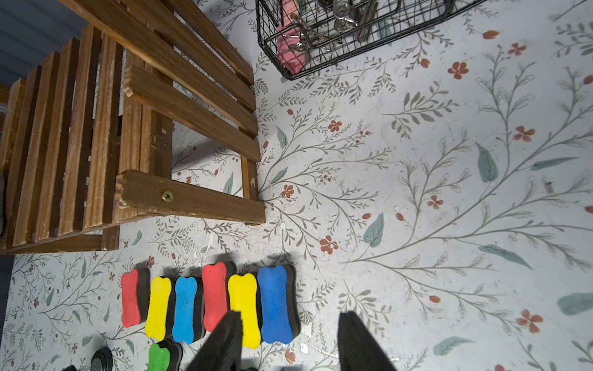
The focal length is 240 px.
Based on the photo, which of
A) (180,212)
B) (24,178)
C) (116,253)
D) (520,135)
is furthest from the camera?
(116,253)

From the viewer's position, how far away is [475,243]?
0.690 feet

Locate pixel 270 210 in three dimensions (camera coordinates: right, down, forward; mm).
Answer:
(-33, 29, 297)

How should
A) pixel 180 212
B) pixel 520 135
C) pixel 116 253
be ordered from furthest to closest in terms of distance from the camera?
pixel 116 253
pixel 520 135
pixel 180 212

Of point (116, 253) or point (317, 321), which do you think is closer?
point (317, 321)

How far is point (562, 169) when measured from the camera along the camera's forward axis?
0.647ft

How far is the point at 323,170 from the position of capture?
0.912 feet

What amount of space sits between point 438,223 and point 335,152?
0.122 metres

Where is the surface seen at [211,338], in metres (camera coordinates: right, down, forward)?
(-0.028, 0.047, 0.078)

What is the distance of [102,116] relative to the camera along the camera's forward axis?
20.8cm

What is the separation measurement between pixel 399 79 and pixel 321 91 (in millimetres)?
88

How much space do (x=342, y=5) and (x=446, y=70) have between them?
0.137 m

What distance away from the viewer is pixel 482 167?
0.716 ft

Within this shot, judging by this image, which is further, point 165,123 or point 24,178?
point 24,178

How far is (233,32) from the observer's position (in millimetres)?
381

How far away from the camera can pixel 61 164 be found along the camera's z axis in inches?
9.11

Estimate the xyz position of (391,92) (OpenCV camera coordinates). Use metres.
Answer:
(0.103, -0.094, 0.263)

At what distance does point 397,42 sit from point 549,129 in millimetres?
158

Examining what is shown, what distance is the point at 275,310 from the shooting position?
247 mm

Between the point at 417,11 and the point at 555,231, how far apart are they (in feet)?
0.770

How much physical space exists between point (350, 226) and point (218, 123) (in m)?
0.170

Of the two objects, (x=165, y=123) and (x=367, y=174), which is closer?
(x=165, y=123)

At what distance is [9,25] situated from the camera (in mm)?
458
